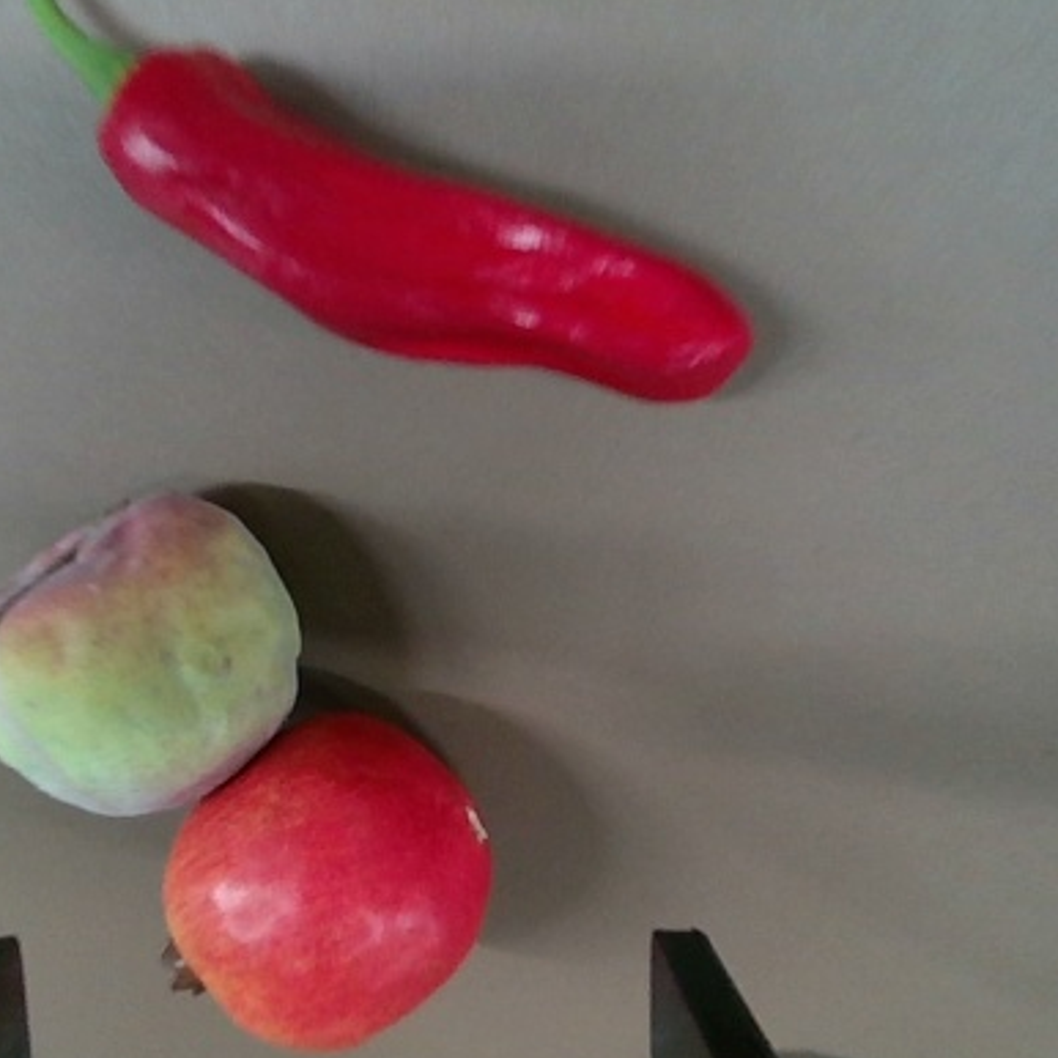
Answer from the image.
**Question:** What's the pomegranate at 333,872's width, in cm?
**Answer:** 7.7cm

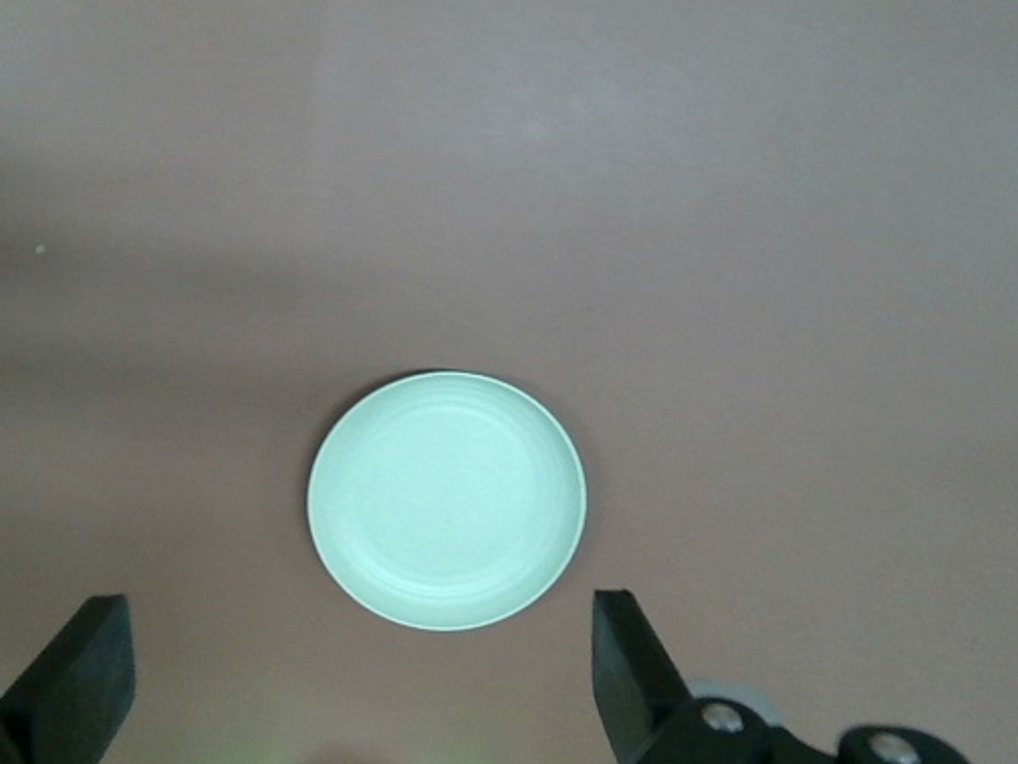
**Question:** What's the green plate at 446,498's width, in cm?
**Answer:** 22.2cm

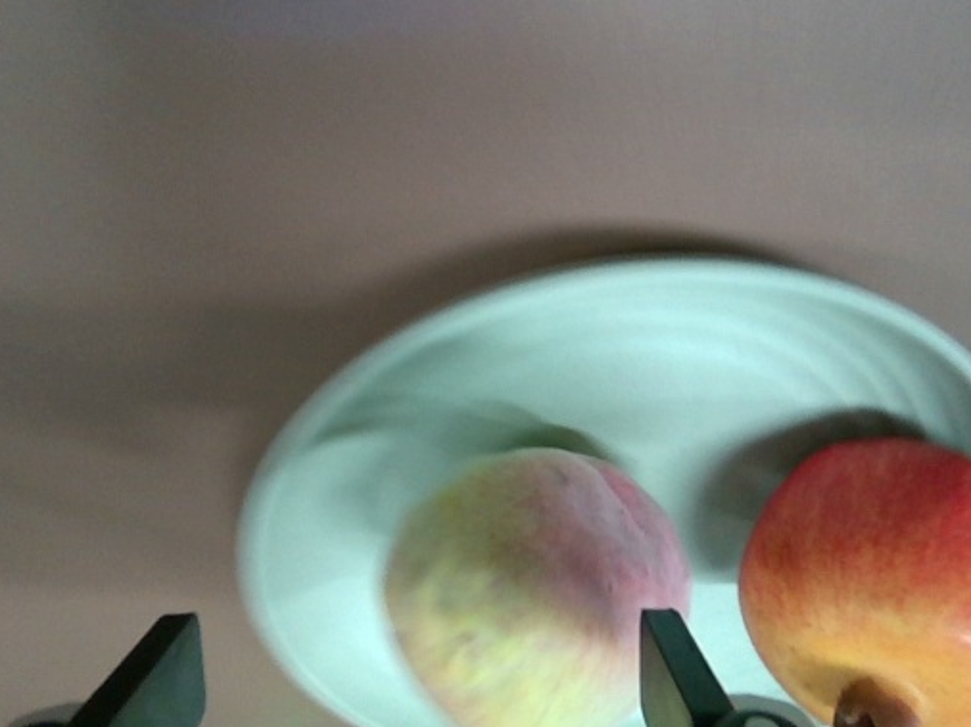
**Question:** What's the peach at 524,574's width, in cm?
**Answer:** 7.5cm

